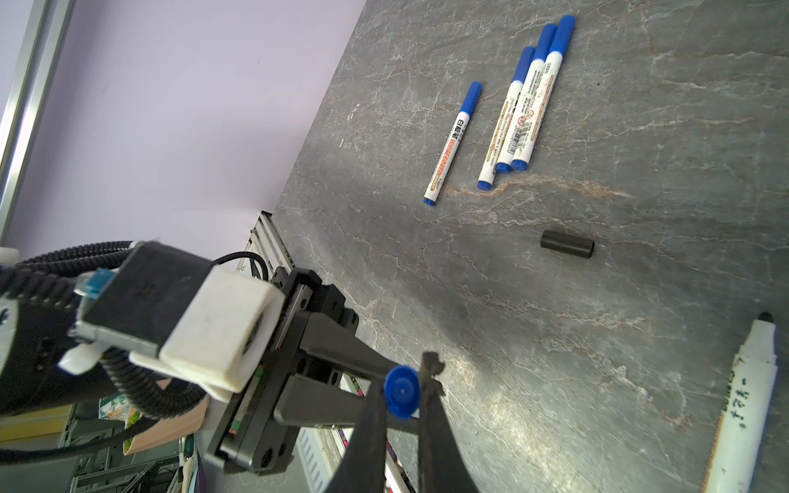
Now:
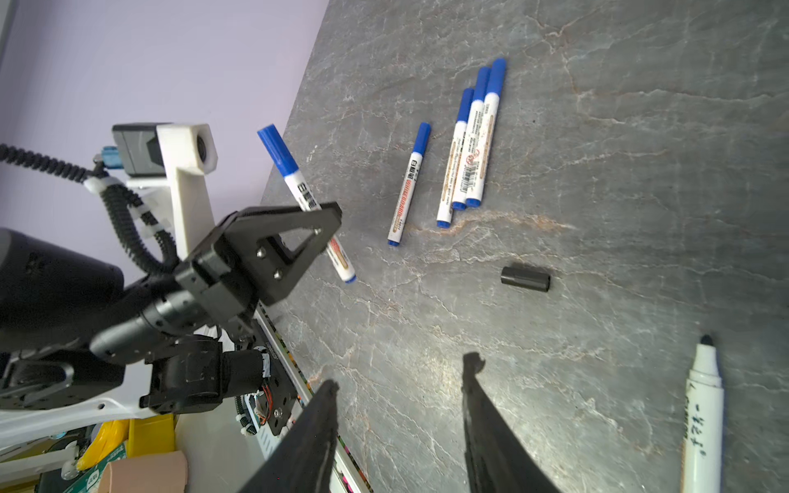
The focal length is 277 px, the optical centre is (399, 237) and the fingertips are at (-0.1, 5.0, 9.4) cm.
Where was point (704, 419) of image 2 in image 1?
[749, 393]
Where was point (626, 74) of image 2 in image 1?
[716, 34]
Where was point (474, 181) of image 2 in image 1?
[523, 143]
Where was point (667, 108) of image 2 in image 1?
[760, 72]
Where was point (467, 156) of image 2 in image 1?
[520, 117]
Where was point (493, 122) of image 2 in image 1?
[552, 83]
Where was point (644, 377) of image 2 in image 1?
[685, 350]
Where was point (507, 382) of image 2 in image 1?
[533, 343]
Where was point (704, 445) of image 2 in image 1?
[746, 418]
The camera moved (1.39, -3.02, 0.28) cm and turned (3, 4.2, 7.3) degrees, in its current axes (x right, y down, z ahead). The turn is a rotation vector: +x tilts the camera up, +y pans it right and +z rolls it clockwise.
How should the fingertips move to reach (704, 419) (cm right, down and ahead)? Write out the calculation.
Match in image 1: (749, 393)
Lens distortion: small
Without the rotation = (749, 393) rotated by (-3, -4.2, -7.3) degrees = (725, 356)
Shift in y = 356 − 419 = -63 px
Pixels from centre = 356 − 237 = 119 px
Depth = (focal length × move down − pixels from centre × move ahead) ÷ shift = (277 × (-3.02) − 119 × 0.28) ÷ (-63) = (-836.54 − 33.32) ÷ (-63) = -869.86 ÷ (-63) = 13.8 cm
Right of the camera ≈ 15.2 cm
Down from the camera ≈ 8.6 cm
Offset = (right, down, depth) − fingertips = (15.2, 8.6, 13.8) − (-0.1, 5.0, 9.4) = (15.3, 3.6, 4.4) cm
Between the fingers? no
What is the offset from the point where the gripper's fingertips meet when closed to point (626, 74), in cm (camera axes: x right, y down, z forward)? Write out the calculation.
Match in image 1: (716, 34)
Lens distortion: small
Without the rotation = (716, 34) rotated by (-3, -4.2, -7.3) degrees = (639, 36)
Shift in y = 36 − 74 = -38 px
Pixels from centre = 36 − 237 = -201 px
Depth = (focal length × move down − pixels from centre × move ahead) ÷ shift = (277 × (-3.02) − (-201) × 0.28) ÷ (-38) = (-836.54 − (-56.28)) ÷ (-38) = -780.26 ÷ (-38) = 20.5 cm
Right of the camera ≈ 16.8 cm
Down from the camera ≈ -11.3 cm
Offset = (right, down, depth) − fingertips = (16.8, -11.3, 20.5) − (-0.1, 5.0, 9.4) = (16.9, -16.3, 11.1) cm
Between the fingers? no
